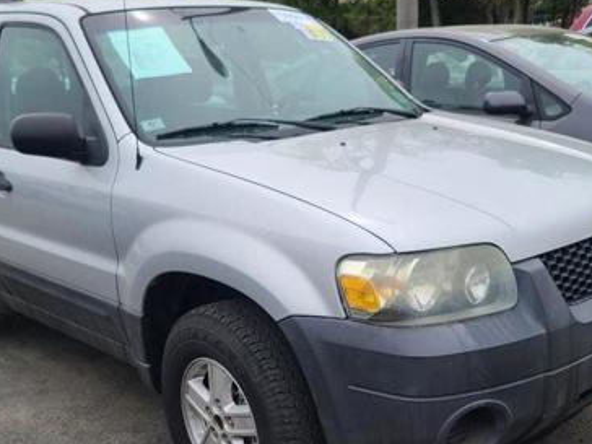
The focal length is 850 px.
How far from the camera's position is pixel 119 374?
4362 mm

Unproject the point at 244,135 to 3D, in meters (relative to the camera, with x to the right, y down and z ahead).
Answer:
(-0.19, -0.31, 3.17)

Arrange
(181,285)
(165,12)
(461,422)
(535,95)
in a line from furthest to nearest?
(535,95) → (165,12) → (181,285) → (461,422)

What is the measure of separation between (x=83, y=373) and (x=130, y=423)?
747mm

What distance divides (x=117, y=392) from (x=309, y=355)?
1985 millimetres

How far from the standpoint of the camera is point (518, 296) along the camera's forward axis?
2441 millimetres

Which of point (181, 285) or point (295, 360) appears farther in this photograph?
point (181, 285)

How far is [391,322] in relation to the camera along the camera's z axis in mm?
2340

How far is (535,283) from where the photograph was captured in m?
2.46

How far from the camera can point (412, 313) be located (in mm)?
2354

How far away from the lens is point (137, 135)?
311cm

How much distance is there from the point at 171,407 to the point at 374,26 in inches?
1236

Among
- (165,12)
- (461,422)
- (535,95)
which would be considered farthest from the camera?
(535,95)

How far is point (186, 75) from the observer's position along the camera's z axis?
3352 millimetres

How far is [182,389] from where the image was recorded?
9.71 feet

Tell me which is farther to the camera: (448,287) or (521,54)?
(521,54)

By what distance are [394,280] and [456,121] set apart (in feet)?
5.13

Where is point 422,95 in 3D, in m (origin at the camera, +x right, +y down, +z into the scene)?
(0.88, -0.88, 6.09)

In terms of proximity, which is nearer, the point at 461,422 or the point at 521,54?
the point at 461,422

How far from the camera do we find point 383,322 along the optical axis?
2.34m

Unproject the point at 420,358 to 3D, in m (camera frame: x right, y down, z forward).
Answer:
(0.33, 0.37, 2.28)

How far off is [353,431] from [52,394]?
223 cm

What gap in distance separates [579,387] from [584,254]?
41 cm
